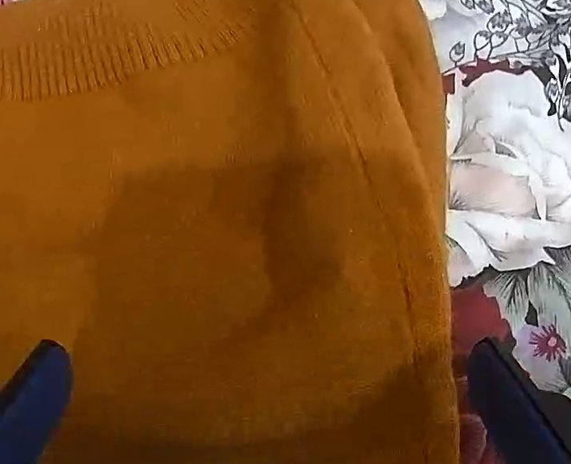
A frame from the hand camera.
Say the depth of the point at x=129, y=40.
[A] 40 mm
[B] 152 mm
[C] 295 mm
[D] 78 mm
[B]
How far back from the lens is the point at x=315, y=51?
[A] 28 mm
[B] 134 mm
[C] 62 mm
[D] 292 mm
[B]
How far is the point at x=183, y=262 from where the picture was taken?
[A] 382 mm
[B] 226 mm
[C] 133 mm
[C]
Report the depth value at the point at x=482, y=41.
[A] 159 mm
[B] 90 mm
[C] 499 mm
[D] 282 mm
[A]
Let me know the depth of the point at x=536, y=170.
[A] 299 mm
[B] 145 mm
[B]
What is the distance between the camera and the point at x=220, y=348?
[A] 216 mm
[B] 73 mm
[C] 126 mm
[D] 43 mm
[C]
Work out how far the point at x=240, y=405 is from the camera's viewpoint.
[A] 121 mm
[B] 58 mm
[A]
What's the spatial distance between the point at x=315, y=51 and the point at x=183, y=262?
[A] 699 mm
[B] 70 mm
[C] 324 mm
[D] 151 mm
[B]
